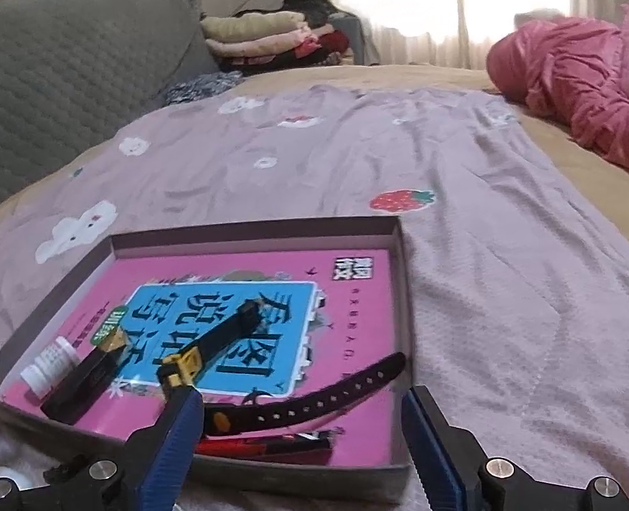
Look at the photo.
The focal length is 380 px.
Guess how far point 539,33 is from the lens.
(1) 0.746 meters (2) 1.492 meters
(1) 0.746 meters
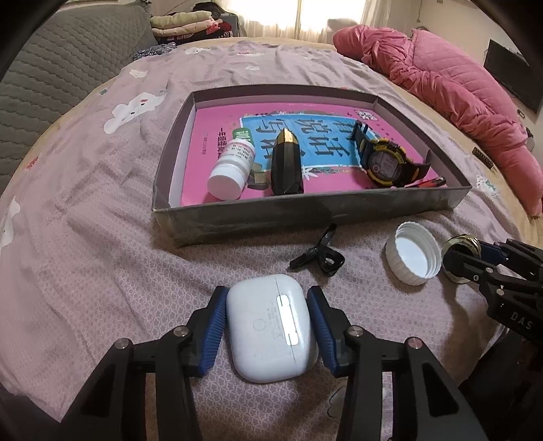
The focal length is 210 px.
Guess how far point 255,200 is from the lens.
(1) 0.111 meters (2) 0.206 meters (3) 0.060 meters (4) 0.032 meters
(1) 0.111 meters
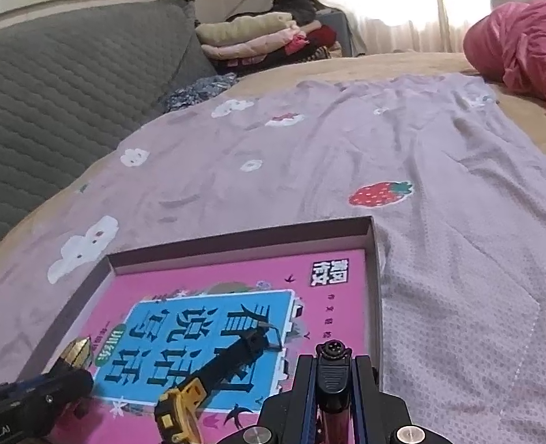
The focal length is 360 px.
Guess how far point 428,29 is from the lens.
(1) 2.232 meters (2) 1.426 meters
(1) 2.232 meters
